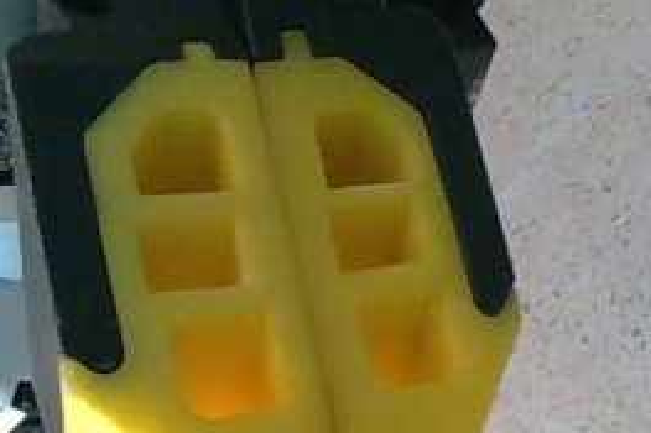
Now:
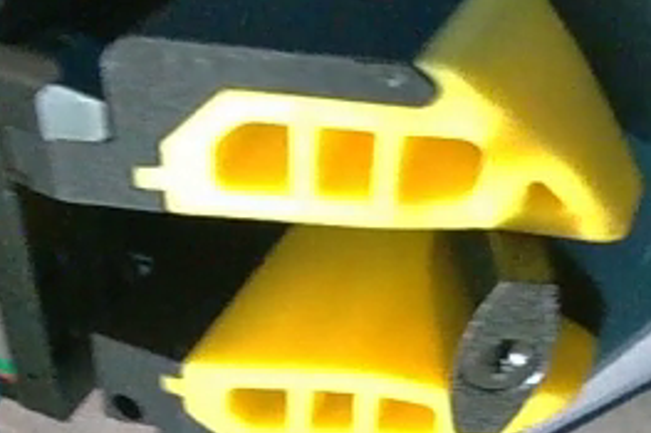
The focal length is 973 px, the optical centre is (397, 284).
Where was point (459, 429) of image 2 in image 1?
moved
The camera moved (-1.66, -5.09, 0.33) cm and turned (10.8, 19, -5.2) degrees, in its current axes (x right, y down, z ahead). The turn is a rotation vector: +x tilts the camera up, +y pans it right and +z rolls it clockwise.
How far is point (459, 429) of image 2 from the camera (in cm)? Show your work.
In image 1: it moved, so can't triangulate
Estimated depth ~ 14.2 cm
